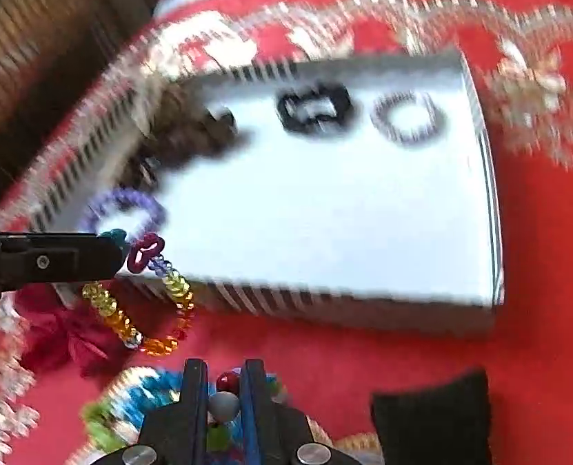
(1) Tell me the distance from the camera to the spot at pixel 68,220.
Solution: about 333 millimeters
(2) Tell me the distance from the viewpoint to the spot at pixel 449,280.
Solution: about 225 millimeters
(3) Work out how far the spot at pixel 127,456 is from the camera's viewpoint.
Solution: about 71 millimeters
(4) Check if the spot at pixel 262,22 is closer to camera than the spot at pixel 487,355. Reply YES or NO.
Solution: NO
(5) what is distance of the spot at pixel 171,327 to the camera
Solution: about 248 millimeters
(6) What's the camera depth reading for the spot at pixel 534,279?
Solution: about 213 millimeters
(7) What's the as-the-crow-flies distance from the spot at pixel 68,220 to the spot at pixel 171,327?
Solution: about 160 millimeters
